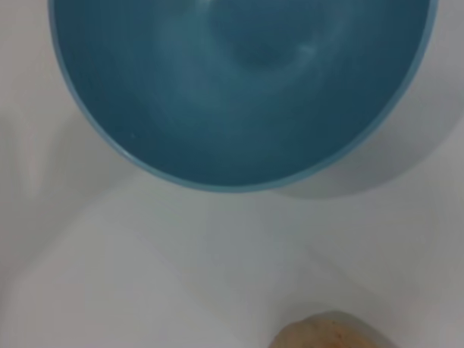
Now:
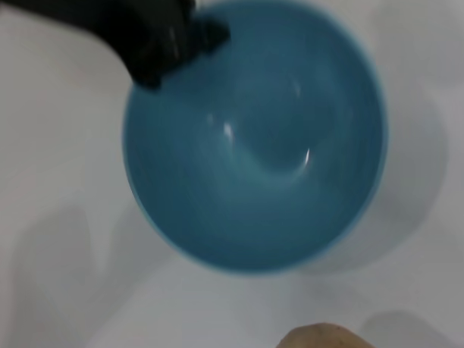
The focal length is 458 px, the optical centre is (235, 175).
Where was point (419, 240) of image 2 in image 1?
[424, 156]
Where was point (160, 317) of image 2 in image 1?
[102, 250]
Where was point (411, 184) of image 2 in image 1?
[416, 89]
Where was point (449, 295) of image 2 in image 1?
[458, 221]
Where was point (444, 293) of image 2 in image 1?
[452, 220]
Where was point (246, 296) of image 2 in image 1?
[208, 224]
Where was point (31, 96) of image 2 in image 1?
out of view
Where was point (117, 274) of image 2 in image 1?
[50, 199]
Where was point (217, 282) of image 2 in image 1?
[174, 209]
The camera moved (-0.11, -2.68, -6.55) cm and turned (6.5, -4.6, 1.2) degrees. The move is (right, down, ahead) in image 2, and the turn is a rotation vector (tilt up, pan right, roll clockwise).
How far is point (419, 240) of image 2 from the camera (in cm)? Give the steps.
Same point in image 1: (424, 156)
Lens distortion: small
Without the rotation = (424, 156) rotated by (-6.5, 4.6, -1.2) degrees = (469, 204)
Parallax in x = 469 − 419 = 50 px
Pixels from centre = 469 − 235 = 234 px
Depth = (focal length × move right − pixels from centre × move ahead) ÷ parallax = (458 × (-0.11) − 234 × (-6.55)) ÷ 50 = (-50.38 − (-1532.7)) ÷ 50 = 1482.32 ÷ 50 = 29.6 cm
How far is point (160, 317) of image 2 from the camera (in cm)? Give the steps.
Same point in image 1: (102, 250)
Lens distortion: small
Without the rotation = (102, 250) rotated by (-6.5, 4.6, -1.2) degrees = (140, 305)
Parallax in x = 140 − 160 = -20 px
Pixels from centre = 140 − 235 = -95 px
Depth = (focal length × move right − pixels from centre × move ahead) ÷ parallax = (458 × (-0.11) − (-95) × (-6.55)) ÷ (-20) = (-50.38 − 622.25) ÷ (-20) = -672.63 ÷ (-20) = 33.6 cm
